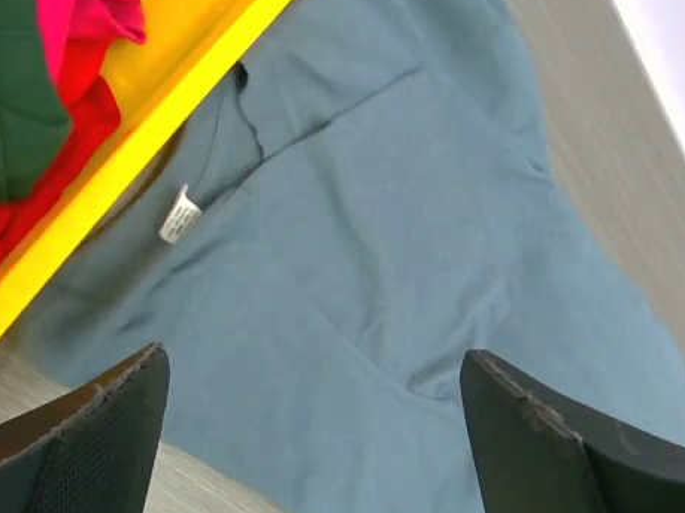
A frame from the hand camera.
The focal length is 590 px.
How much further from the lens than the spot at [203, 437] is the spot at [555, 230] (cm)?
Around 21.4 cm.
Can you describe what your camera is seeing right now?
A blue-grey piece of clothing is spread out, a bit wrinkled, on a pale wood-look surface. At the upper left, a yellow container holding red, pink and dark green fabric covers part of it. Two dark gripper fingers reach in from the bottom corners.
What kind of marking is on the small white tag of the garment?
Small dark print.
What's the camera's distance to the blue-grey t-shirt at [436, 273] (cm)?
Around 42.6 cm.
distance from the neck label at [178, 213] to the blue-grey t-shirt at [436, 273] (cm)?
Around 19.7 cm.
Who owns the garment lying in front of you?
I can't tell from the image.
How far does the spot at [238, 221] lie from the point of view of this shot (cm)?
Around 33.1 cm.
